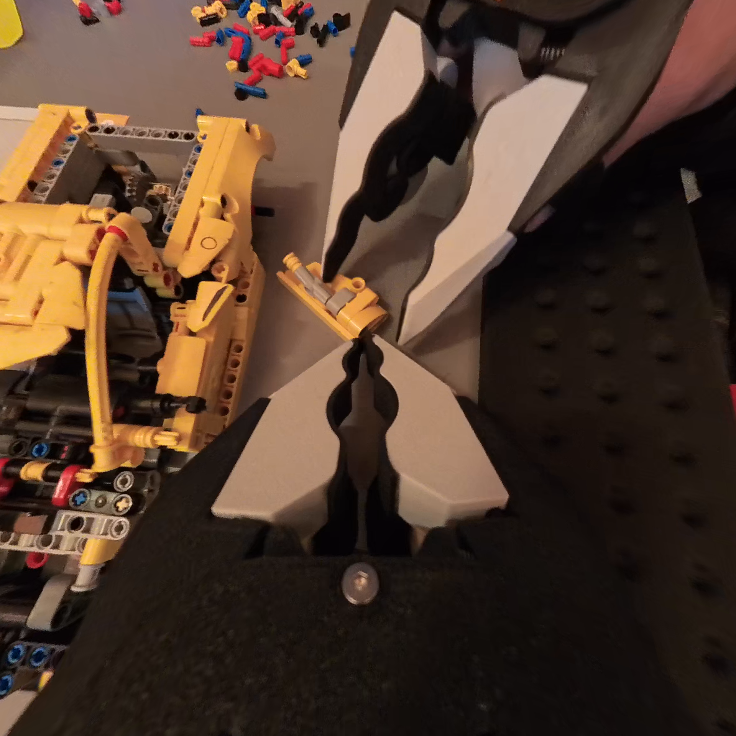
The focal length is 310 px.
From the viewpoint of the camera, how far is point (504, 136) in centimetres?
9.9

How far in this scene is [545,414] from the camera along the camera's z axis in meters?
0.133

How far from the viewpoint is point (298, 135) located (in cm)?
21.5

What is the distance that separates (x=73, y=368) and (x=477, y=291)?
7.55 inches

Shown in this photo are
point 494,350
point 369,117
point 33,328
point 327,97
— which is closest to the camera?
point 33,328

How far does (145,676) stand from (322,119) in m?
0.282

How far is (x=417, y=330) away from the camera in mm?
140

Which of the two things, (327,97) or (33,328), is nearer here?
(33,328)

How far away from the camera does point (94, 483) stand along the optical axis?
124mm

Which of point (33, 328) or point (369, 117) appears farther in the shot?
point (369, 117)

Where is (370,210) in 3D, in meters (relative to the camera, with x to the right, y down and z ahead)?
(0.001, -0.078, 0.152)

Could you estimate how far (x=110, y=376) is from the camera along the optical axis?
125 millimetres

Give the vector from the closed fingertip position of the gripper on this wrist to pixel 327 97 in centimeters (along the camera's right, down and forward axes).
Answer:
(-3.0, -18.5, 7.5)

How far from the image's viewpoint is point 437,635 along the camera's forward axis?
0.145ft

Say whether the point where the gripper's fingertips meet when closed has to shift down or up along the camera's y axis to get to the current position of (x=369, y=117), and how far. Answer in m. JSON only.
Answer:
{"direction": "up", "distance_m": 0.085}

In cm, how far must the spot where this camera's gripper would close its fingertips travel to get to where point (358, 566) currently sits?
11.1

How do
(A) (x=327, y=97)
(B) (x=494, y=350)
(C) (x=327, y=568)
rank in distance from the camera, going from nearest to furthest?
(C) (x=327, y=568) < (B) (x=494, y=350) < (A) (x=327, y=97)

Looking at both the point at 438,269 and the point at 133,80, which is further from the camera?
the point at 133,80

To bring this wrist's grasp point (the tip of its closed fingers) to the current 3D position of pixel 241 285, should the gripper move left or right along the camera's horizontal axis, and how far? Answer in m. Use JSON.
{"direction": "left", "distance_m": 0.065}

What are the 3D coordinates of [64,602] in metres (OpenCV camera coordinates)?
(-0.104, 0.080, 0.105)

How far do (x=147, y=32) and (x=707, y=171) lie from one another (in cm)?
41.1

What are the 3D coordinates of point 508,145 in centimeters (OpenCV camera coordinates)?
(4.5, -7.1, 9.9)

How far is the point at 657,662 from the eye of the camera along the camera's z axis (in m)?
0.101

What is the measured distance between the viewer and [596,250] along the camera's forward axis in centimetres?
15.7

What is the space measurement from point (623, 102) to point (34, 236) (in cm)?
18.5

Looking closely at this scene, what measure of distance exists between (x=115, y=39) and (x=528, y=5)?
13.26 inches

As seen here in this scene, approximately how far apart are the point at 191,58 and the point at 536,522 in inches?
14.51
